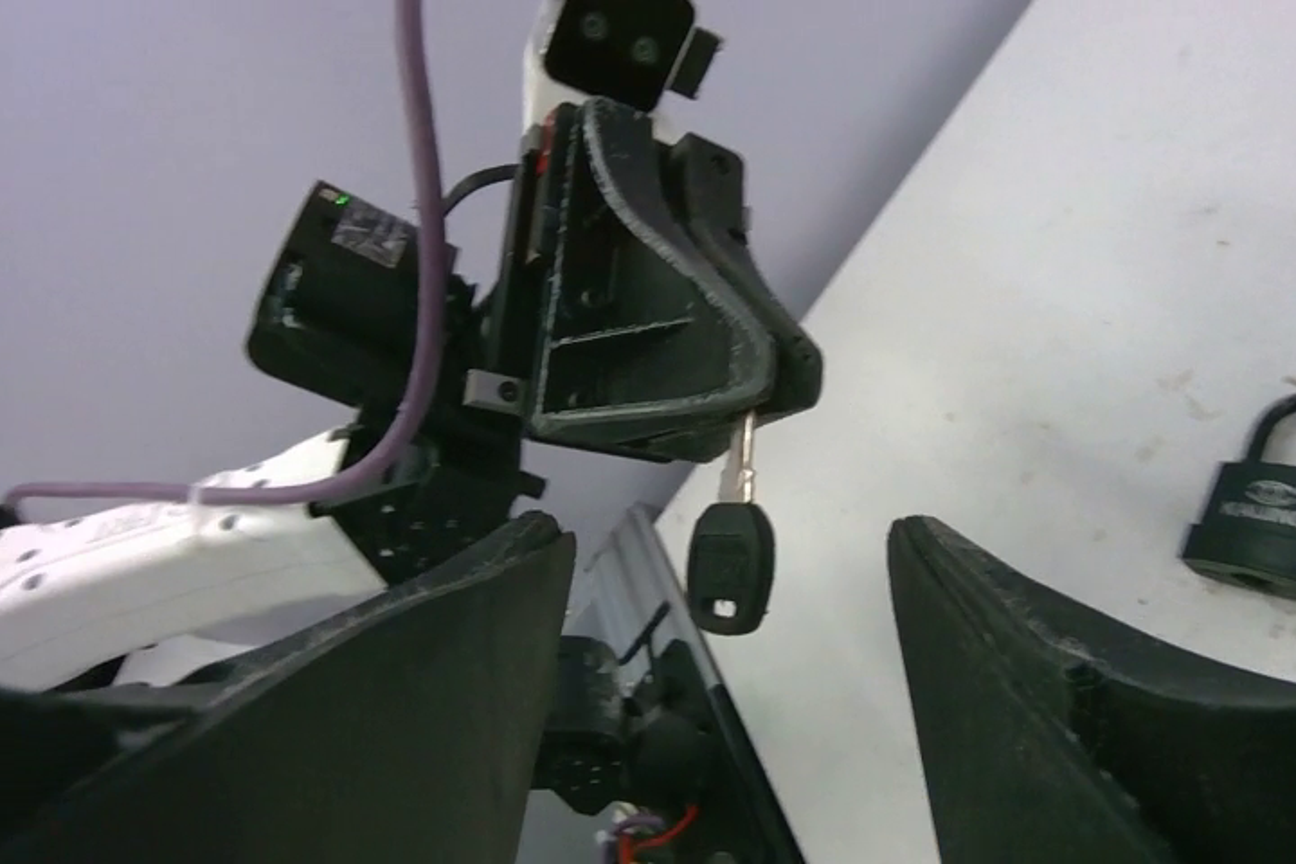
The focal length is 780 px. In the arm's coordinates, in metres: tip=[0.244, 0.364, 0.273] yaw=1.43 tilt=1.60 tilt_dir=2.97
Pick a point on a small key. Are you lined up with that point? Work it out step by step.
Small key: at (729, 558)
Where the gripper would land if lowered vertically: (771, 548)
Offset right in the image: about -0.010 m
Offset up in the image: about 0.002 m
Image right, in the arm's axes = (cos(yaw), sin(yaw)) = (cos(1.43), sin(1.43)) = (0.140, 0.990)
Image up, in the arm's axes = (-sin(yaw), cos(yaw)) = (-0.990, 0.140)
Move = offset right * image right + offset up * image up = -0.010 * (0.140, 0.990) + 0.002 * (-0.990, 0.140) = (-0.003, -0.010) m
Goal = tip + move = (0.244, 0.364) + (-0.003, -0.010) = (0.241, 0.354) m
Length of the move = sqrt((-0.003)^2 + (-0.010)^2) = 0.010 m
Lined up (within 0.02 m)? 0.010 < 0.02, so yes
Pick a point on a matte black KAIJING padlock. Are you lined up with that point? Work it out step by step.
Matte black KAIJING padlock: at (1271, 539)
Where the gripper would land if lowered vertically: (771, 548)
Offset right in the image: about 0.044 m
Offset up in the image: about 0.083 m
Image right, in the arm's axes = (cos(yaw), sin(yaw)) = (cos(1.43), sin(1.43)) = (0.140, 0.990)
Image up, in the arm's axes = (-sin(yaw), cos(yaw)) = (-0.990, 0.140)
Move = offset right * image right + offset up * image up = 0.044 * (0.140, 0.990) + 0.083 * (-0.990, 0.140) = (-0.076, 0.055) m
Goal = tip + move = (0.244, 0.364) + (-0.076, 0.055) = (0.168, 0.419) m
Length of the move = sqrt((-0.076)^2 + 0.055^2) = 0.094 m
Lined up (within 0.02 m)? 0.094 >= 0.02, so no
